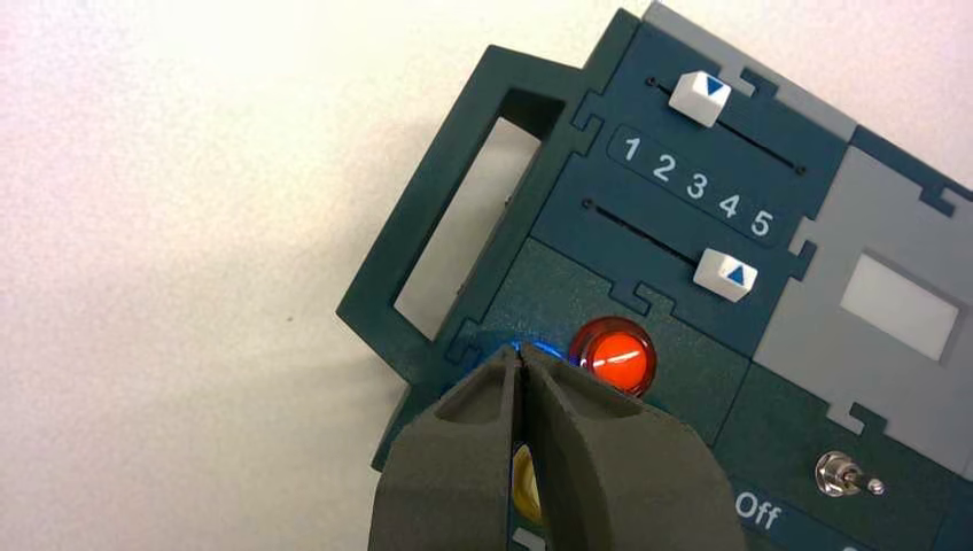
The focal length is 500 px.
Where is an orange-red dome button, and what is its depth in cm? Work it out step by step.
Position in the image: (610, 355)
Endpoints: (580, 330), (654, 371)
Size in the image = sqrt((654 - 580)**2 + (371 - 330)**2) = 85 px
Real size ~ 3.1 cm
Distance = focal length * real size / size in the image = 500 * 3.1 / 85 = 18.2 cm
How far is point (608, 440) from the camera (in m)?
0.080
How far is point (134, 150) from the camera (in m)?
0.253
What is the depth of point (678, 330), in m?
0.188
